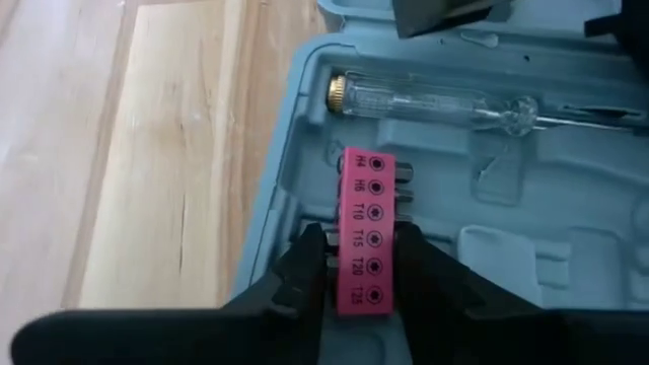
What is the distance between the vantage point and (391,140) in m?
0.102

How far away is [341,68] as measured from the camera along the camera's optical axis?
10.6 centimetres

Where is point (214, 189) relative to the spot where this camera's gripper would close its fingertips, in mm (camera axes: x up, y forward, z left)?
(17, 11, 51)

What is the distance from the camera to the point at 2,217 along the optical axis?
0.120m

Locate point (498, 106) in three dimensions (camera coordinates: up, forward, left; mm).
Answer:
(24, 103, -54)

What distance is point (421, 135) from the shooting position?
10.2 cm

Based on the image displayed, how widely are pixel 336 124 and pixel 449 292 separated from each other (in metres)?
0.063

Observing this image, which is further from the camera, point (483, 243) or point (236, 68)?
point (236, 68)

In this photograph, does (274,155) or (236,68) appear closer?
(274,155)

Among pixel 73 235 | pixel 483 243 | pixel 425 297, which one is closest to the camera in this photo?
pixel 425 297

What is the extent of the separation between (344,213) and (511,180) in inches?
2.18

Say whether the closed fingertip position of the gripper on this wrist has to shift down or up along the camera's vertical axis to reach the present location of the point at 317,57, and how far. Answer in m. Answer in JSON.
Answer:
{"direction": "up", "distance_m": 0.059}

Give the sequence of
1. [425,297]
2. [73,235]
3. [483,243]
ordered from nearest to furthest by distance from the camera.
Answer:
[425,297]
[483,243]
[73,235]

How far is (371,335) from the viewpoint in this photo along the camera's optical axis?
0.314 ft

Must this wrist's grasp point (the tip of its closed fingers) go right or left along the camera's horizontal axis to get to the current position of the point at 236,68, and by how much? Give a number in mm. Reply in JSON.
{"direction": "left", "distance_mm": 46}

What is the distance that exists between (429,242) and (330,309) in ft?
0.113

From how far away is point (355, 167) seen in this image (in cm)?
9.2

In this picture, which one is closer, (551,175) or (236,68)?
(551,175)

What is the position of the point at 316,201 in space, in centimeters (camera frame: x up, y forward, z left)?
(-0.5, 10.3, 0.3)

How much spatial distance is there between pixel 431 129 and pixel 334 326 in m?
0.066

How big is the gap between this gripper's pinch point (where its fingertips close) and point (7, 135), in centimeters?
14.1

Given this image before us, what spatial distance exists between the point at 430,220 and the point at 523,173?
3.5 centimetres

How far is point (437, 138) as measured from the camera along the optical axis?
10.2cm

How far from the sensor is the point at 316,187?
10.4 centimetres

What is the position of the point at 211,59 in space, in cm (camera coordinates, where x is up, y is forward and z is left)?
(5.0, 13.3, 4.6)

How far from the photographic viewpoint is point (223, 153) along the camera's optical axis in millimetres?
124
